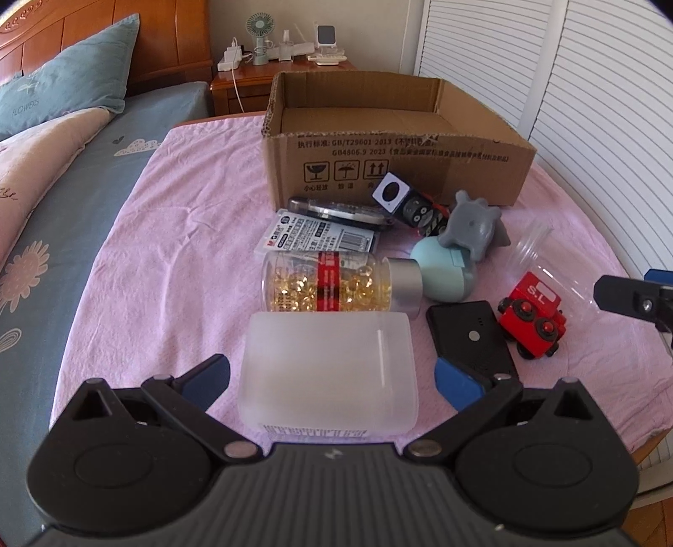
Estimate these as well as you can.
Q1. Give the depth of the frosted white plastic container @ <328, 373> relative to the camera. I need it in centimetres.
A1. 14.0 centimetres

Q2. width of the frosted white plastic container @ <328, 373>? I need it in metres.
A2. 0.082 metres

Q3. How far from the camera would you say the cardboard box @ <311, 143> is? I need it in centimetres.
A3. 21.6 centimetres

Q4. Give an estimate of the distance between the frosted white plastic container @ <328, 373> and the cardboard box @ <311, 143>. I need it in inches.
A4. 6.4 inches

